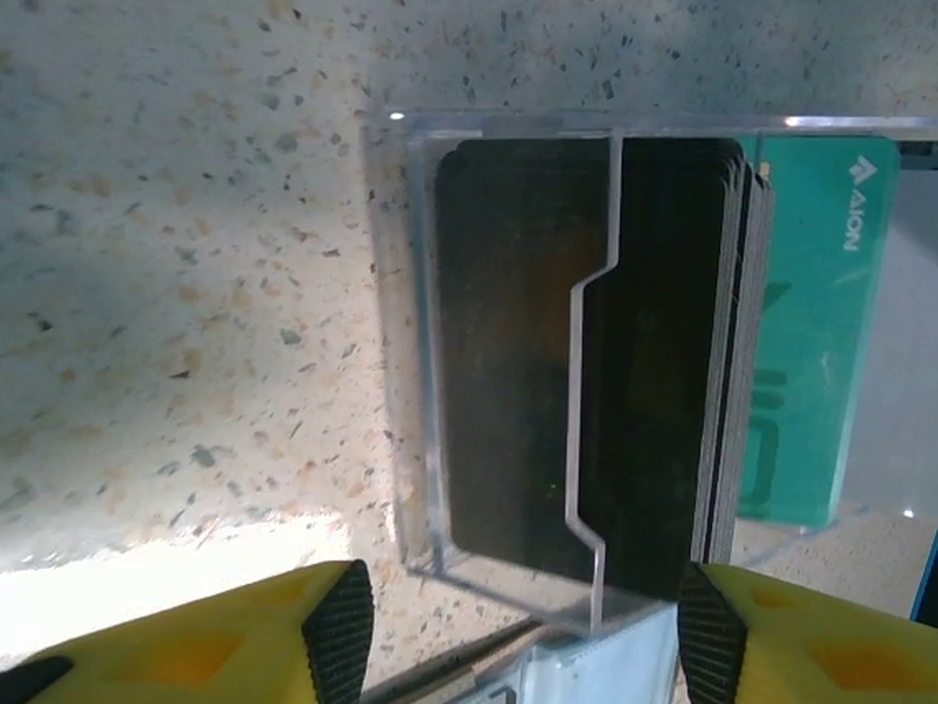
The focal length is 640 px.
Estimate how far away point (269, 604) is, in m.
0.075
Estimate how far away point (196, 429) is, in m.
0.114
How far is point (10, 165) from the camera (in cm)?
8.8
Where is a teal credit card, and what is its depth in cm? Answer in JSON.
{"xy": [833, 182], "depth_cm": 13.0}
